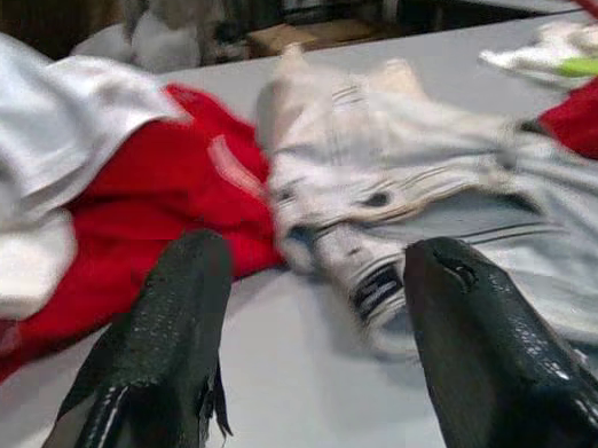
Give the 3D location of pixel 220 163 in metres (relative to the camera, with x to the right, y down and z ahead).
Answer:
(-0.060, -0.046, 0.355)

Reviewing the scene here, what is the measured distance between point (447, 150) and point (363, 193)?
0.068 meters

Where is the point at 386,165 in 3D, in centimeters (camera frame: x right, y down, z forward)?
(6.6, -4.4, 35.6)

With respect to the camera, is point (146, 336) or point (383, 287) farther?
point (383, 287)

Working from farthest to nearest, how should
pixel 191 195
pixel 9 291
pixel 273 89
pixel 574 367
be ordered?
pixel 273 89 > pixel 191 195 > pixel 9 291 > pixel 574 367

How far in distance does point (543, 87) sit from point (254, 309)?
0.524m

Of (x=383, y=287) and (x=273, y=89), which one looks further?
(x=273, y=89)

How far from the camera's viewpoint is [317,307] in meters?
0.282

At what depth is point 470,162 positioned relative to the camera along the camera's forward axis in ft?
1.053

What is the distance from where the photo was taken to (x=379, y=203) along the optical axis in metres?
0.320

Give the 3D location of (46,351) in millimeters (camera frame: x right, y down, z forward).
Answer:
(-141, 71, 254)

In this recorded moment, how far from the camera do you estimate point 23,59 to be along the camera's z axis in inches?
10.23

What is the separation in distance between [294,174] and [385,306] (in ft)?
0.482

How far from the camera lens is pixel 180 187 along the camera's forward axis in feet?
0.981

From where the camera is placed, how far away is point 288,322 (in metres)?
0.273

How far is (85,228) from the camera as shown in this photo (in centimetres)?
27.0

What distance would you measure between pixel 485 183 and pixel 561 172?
0.196 ft

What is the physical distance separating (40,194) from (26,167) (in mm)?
16

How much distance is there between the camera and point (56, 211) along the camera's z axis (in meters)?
0.265

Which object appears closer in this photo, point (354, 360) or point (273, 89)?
point (354, 360)

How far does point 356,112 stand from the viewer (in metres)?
0.395

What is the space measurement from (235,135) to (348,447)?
32.0 cm

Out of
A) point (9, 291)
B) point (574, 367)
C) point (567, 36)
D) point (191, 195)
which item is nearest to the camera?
point (574, 367)
